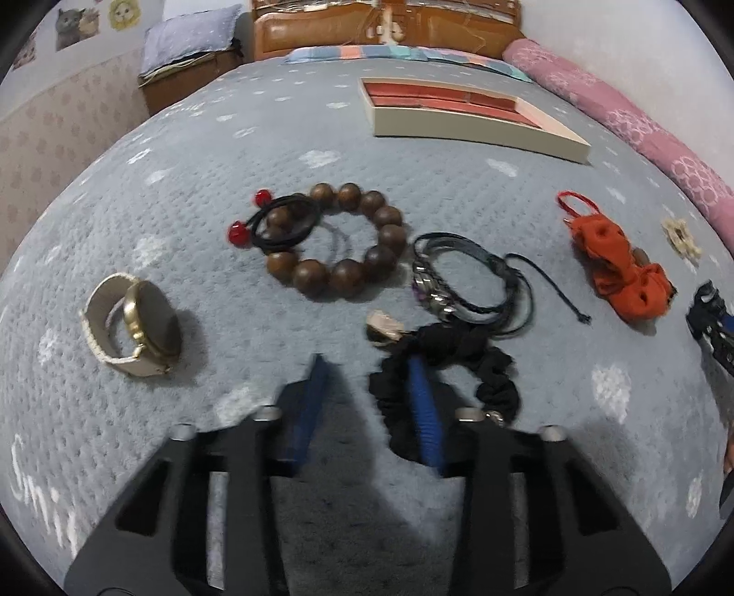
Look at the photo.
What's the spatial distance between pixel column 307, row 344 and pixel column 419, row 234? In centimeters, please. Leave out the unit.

10.2

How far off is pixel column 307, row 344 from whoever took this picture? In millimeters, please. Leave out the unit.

132

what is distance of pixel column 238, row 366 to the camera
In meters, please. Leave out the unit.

0.122

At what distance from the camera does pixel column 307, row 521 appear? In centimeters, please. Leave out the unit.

8.0

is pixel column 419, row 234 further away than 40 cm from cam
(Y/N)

N

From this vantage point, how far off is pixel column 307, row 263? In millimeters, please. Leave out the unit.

143

